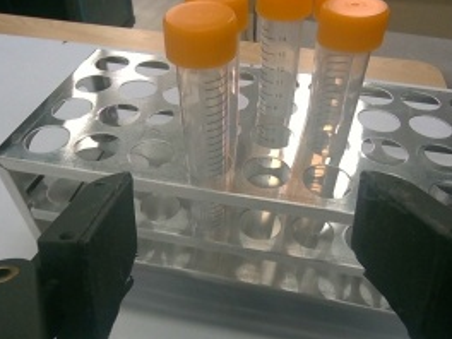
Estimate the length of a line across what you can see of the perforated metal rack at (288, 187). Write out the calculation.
Physical size ≈ 11.0 cm
Edges: (276, 286), (303, 75)
Size in the image = √((303 − 276)² + (286 − 75)²) = 213 px
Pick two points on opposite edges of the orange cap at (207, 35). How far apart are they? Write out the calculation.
Physical size ≈ 1.9 cm
Edges: (165, 35), (235, 35)
Size in the image = 235 − 165 = 70 px
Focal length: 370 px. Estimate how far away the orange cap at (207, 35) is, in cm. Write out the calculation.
Distance = focal length × physical size ÷ size in the image = 370 × 1.9 ÷ 70 = 10.0 cm
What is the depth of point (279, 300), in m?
0.188
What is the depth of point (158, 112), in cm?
17.2
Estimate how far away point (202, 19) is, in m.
0.101
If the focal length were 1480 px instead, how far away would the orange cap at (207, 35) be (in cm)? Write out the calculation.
Distance = focal length × physical size ÷ size in the image = 1480 × 1.9 ÷ 70 = 40.2 cm
